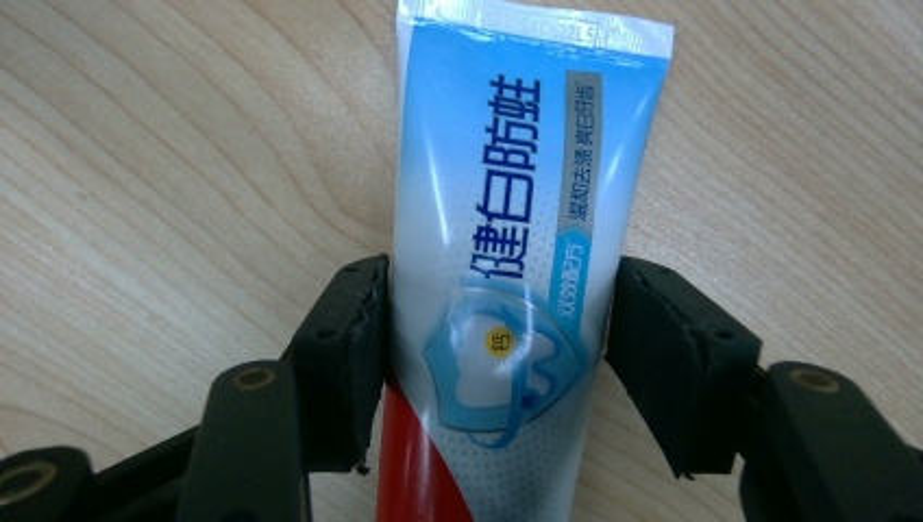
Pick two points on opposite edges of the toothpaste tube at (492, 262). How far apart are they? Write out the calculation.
Physical span ≈ 3.8 cm
Opposite edges: (395, 259), (615, 268)
Span in the image = √((615 − 395)² + (268 − 259)²) = 220 px
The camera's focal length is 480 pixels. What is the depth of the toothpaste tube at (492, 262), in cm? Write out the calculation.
Depth = focal length × physical span / span in the image = 480 × 3.8 / 220 = 8.3 cm
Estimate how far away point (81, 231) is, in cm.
11.2
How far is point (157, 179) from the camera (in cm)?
11.0
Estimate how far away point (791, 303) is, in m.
0.112
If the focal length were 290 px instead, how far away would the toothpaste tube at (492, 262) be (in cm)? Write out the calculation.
Depth = focal length × physical span / span in the image = 290 × 3.8 / 220 = 5.0 cm
